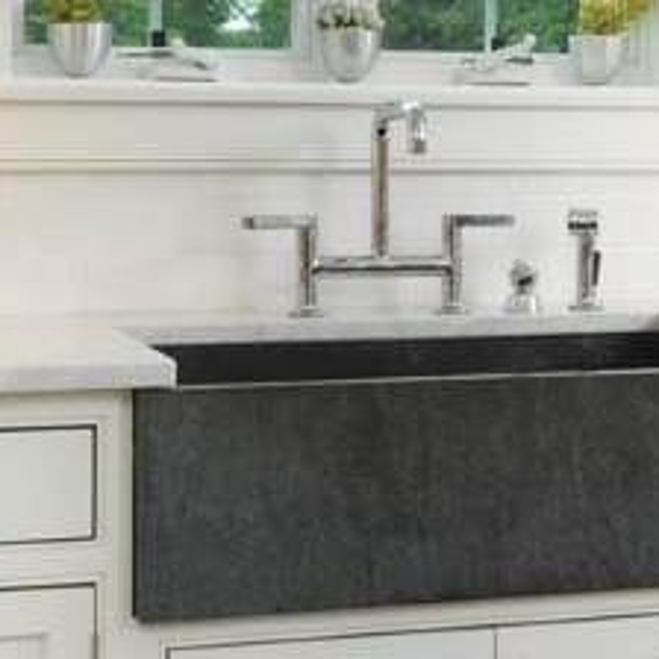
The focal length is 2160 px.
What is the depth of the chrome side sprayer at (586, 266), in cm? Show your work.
Opposite edges: (582, 209), (590, 310)
True span ≈ 14.8 cm
Span in the image = sqrt((590 - 582)^2 + (310 - 209)^2) = 101 px
Depth = focal length * true span / span in the image = 2160 * 14.8 / 101 = 316.5 cm
